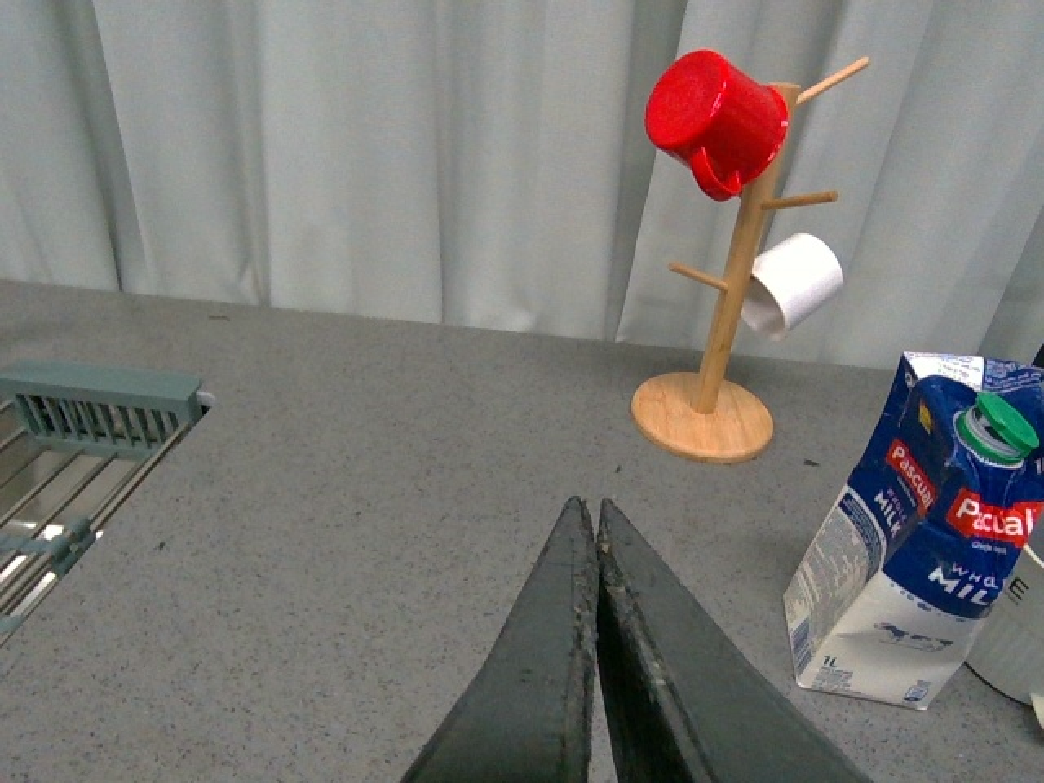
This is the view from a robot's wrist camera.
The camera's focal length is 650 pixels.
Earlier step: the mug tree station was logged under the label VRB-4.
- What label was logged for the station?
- The label was VRB-4.
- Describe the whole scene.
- A speckled grey surface stands in front of a pale curtain, with a wooden mug tree holding a red mug and a white mug. A blue and white milk carton sits at the right beside a partly visible white container, and part of a rack with metal bars is at the left. Dark gripper fingers reach in from the bottom.
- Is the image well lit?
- Yes, the lighting is even and the objects are easy to see.
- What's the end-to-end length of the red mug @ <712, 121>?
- About 9.4 cm
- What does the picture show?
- It shows a robot gripper over a grey surface with a mug tree, a milk carton and part of a rack.
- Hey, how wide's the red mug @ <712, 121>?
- About 6.6 cm
